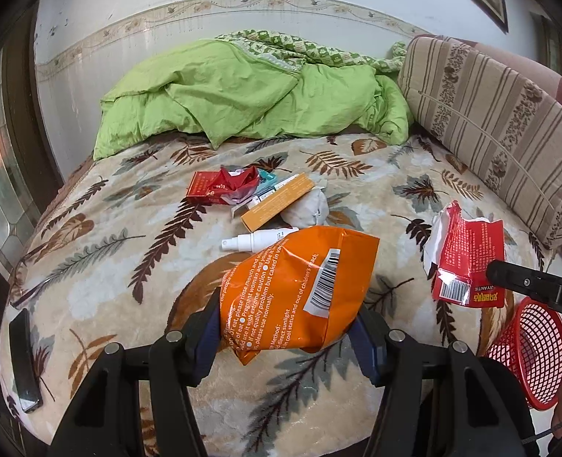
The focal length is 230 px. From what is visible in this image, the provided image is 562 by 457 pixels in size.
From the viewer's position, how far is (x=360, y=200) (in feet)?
1.263

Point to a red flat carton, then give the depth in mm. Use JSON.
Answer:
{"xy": [202, 187], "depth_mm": 360}

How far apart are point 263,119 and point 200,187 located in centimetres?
36.0

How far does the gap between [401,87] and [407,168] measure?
0.409 metres

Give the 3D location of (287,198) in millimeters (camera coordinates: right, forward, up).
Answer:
(9, 286, 39)

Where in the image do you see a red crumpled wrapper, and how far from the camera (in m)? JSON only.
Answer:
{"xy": [235, 184], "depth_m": 0.335}

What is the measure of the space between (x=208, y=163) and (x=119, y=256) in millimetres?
291

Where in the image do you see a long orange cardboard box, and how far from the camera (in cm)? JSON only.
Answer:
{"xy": [277, 202], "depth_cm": 28.4}

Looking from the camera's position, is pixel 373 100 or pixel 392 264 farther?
pixel 373 100

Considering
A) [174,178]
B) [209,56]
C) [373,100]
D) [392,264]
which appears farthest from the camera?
[373,100]

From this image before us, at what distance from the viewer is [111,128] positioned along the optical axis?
52.6 centimetres

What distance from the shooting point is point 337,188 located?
0.414 meters

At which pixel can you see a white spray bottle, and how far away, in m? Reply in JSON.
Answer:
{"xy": [257, 240], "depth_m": 0.280}

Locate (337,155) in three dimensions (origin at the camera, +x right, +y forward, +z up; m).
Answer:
(0.142, 0.537, 0.184)

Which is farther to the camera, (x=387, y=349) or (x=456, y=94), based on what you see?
(x=456, y=94)

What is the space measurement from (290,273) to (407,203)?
0.380 metres

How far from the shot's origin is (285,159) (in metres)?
0.509

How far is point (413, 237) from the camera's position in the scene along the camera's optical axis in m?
0.309

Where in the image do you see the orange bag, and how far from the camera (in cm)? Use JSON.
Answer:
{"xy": [297, 289], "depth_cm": 8.8}

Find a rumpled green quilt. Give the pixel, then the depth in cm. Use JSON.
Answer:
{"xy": [231, 93], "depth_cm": 52.4}

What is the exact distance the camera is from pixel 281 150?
0.555 meters

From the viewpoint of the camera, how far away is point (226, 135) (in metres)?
0.557

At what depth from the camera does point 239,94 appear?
0.536 m
